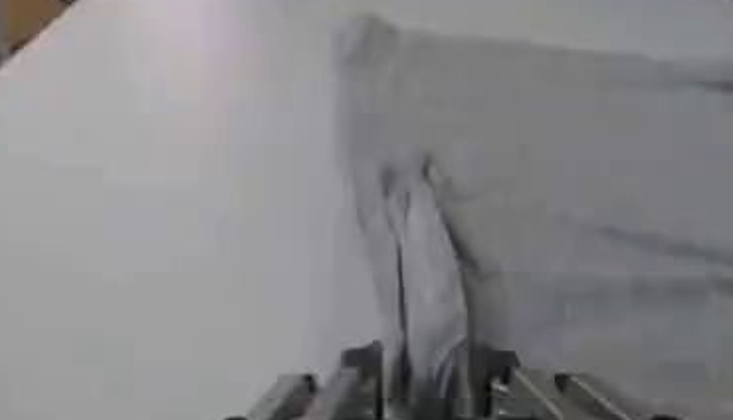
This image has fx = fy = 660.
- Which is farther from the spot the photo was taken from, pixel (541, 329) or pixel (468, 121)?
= pixel (468, 121)
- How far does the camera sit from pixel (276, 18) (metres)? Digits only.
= 0.501
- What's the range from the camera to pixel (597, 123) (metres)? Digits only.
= 0.402
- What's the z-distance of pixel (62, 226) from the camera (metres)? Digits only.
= 0.300
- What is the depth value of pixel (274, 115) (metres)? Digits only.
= 0.391
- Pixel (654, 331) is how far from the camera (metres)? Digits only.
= 0.254
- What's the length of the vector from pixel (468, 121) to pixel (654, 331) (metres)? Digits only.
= 0.179
